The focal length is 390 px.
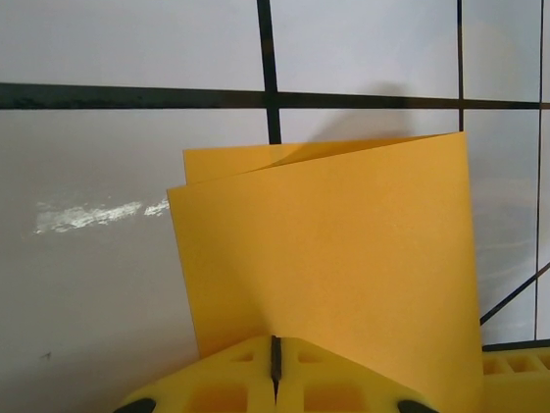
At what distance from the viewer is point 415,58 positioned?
0.437 feet

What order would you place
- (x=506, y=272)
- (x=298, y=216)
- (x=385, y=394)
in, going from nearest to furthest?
(x=385, y=394)
(x=298, y=216)
(x=506, y=272)

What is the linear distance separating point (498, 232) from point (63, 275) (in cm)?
19.2

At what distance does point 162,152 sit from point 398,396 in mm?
61

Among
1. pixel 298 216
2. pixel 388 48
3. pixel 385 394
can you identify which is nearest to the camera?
pixel 385 394

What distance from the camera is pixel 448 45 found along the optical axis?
14.8 centimetres

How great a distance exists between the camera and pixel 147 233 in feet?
0.246

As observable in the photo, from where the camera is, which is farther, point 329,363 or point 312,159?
point 312,159

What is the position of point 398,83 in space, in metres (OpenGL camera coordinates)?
(0.040, 0.040, -0.127)

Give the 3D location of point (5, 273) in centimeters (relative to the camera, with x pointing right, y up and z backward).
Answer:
(-4.3, -1.1, -6.0)

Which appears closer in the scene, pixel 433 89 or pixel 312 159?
pixel 312 159

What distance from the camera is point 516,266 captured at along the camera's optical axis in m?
0.209

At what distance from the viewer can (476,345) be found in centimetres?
13.1

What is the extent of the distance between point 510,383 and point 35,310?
14.4 cm

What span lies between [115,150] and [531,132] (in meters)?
0.224

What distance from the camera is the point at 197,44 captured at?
0.080 metres

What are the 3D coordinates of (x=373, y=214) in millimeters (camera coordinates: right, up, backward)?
(28, -2, -112)

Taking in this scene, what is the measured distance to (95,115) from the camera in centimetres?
6.8

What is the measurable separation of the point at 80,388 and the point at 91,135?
45mm

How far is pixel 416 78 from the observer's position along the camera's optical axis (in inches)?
5.28

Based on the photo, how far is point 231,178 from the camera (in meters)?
0.087

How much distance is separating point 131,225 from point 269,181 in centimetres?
3.4

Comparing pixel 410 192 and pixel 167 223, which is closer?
pixel 167 223
